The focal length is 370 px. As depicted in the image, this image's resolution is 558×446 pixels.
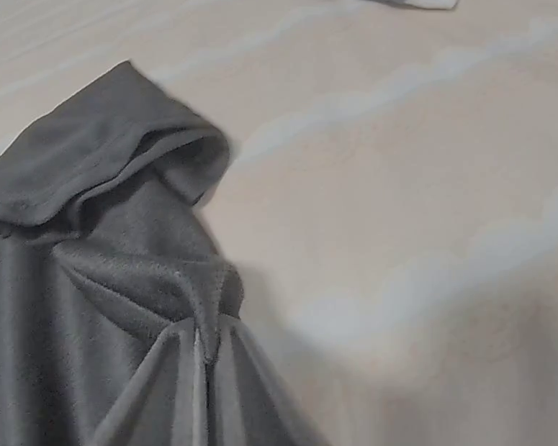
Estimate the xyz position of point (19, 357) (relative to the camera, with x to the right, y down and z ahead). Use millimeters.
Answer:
(-81, 49, 104)

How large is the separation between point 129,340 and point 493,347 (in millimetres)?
102

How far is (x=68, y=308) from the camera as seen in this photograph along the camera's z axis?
117 millimetres

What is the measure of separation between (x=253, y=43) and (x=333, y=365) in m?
0.159

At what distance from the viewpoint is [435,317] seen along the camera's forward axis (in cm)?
10.3

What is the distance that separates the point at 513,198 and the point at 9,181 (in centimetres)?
18.9

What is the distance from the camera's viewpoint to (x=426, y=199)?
0.396 ft

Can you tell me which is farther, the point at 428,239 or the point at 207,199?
the point at 207,199

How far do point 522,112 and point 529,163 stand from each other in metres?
0.024

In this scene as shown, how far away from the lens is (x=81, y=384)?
0.103 meters

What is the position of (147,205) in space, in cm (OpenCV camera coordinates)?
(-4.5, -0.5, 12.3)

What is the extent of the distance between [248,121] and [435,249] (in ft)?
0.292

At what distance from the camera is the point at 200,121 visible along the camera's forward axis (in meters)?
0.129

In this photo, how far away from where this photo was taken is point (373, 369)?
10.0 cm

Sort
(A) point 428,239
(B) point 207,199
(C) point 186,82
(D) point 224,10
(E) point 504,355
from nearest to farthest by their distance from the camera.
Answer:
(E) point 504,355 < (A) point 428,239 < (B) point 207,199 < (C) point 186,82 < (D) point 224,10

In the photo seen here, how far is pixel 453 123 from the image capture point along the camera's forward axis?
132 mm

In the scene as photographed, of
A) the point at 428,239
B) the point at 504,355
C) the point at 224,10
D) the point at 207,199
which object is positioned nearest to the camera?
the point at 504,355

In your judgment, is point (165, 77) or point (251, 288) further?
point (165, 77)

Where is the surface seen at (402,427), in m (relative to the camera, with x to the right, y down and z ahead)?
(0.032, 0.051, 0.091)

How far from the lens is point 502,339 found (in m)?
0.096

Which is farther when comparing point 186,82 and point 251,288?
point 186,82

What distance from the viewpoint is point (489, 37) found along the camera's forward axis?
0.490 feet

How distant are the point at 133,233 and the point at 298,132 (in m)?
0.074
